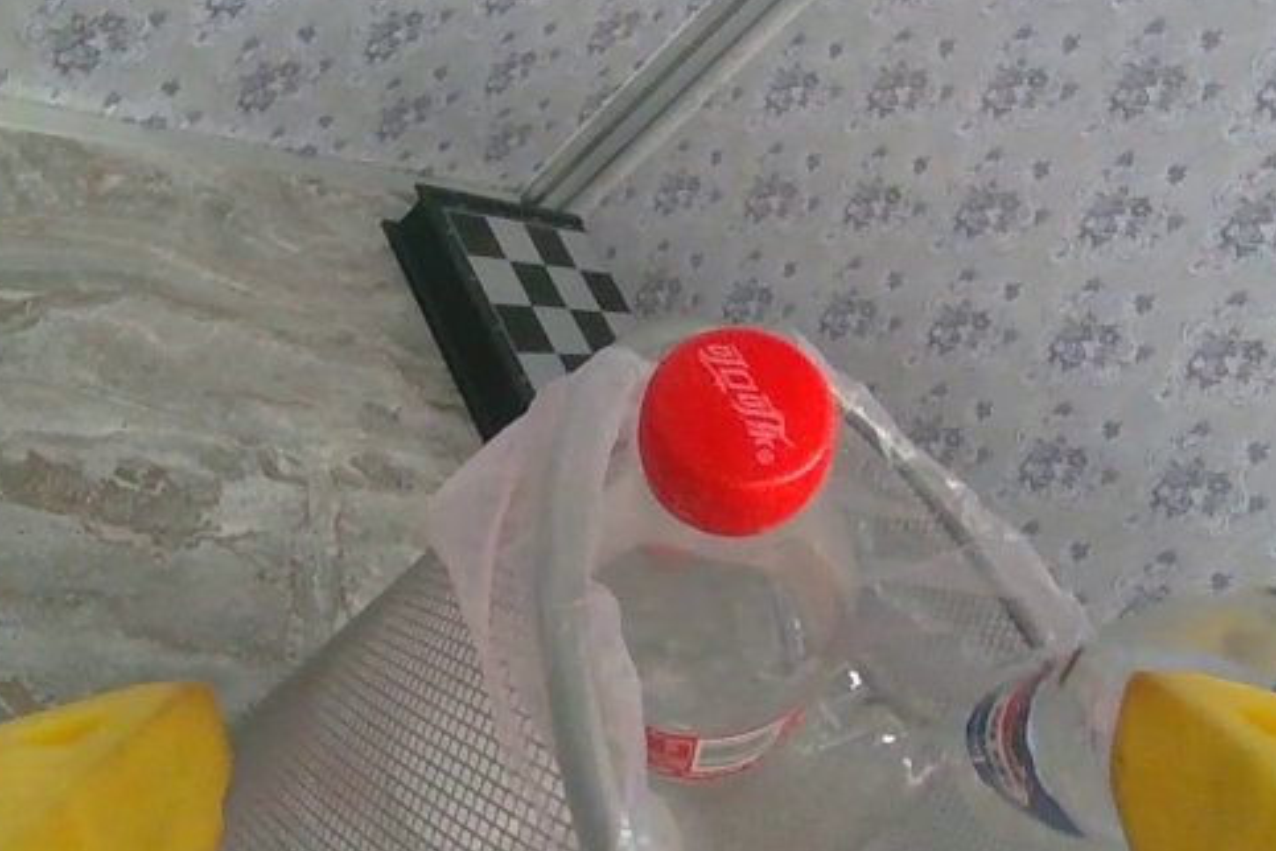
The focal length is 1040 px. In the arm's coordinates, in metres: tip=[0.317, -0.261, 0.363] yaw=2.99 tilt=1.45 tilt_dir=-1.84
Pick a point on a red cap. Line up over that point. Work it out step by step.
Red cap: pixel (735, 429)
Spot straight below the gripper: below the picture
Error right in the picture ≈ 0.018 m
Error up in the picture ≈ 0.060 m
Picture right, in the arm's axes = (cos(yaw), sin(yaw)) = (cos(2.99), sin(2.99)) = (-0.989, 0.151)
Picture up, in the arm's axes = (-sin(yaw), cos(yaw)) = (-0.151, -0.989)
Move = error right × picture right + error up × picture up = 0.018 × (-0.989, 0.151) + 0.060 × (-0.151, -0.989) = (-0.027, -0.057) m
New position = tip + move = (0.317, -0.261) + (-0.027, -0.057) = (0.290, -0.318) m
Distance to move = √((-0.027)² + (-0.057)²) = 0.063 m
Lined up before moving (within 0.02 m)? 0.063 ≥ 0.02, so no
